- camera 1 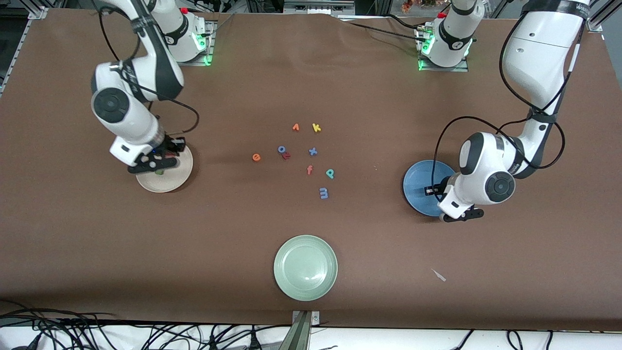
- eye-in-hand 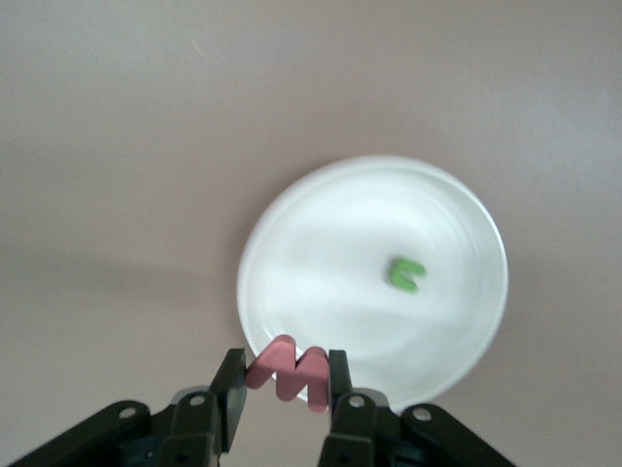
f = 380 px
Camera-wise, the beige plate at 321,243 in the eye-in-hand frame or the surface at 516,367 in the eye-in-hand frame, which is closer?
The beige plate at 321,243 in the eye-in-hand frame.
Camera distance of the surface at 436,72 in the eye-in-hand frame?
261 millimeters.
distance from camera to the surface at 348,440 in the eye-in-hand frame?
93 millimeters.
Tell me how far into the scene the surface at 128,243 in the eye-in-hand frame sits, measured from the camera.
274 millimeters.
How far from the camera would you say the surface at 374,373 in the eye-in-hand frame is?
307 millimeters.
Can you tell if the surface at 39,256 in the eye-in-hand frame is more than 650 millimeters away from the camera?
No.
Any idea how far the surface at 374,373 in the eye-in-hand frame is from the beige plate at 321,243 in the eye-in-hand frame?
120 millimeters.
